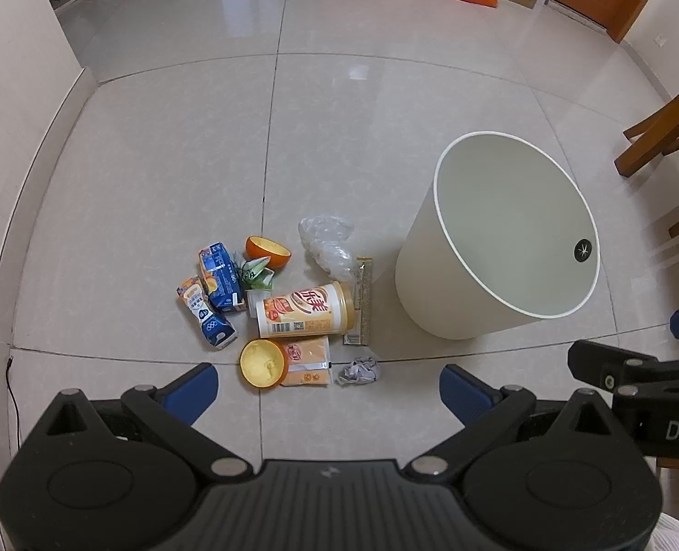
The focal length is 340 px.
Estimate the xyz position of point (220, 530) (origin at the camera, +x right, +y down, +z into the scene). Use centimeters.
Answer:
(-1.9, 4.0, 4.1)

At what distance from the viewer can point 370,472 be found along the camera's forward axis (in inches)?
2.30

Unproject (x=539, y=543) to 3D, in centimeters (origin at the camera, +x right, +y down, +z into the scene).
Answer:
(3.2, 4.1, 3.5)

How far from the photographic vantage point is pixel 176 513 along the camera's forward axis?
0.04 m

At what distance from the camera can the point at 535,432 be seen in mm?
83

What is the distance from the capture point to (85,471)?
0.152 ft

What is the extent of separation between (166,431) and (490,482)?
7.3 centimetres

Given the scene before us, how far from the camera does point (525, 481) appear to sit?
0.05 m

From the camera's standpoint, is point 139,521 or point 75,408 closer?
point 139,521

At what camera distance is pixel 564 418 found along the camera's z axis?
0.07 m

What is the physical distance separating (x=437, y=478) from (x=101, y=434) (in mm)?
76

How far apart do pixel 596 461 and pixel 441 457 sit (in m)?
0.04

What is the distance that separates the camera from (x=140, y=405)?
7.9 cm

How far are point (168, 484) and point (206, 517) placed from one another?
0.01 m

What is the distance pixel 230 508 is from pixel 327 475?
20 mm

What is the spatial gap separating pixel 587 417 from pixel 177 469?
106mm

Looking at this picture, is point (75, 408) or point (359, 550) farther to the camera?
point (75, 408)

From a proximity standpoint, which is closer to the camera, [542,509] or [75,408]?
[542,509]

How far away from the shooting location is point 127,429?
0.08 m

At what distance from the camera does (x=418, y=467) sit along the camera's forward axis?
6.0 centimetres

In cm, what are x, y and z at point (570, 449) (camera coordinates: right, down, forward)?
(5.1, 3.8, 5.6)
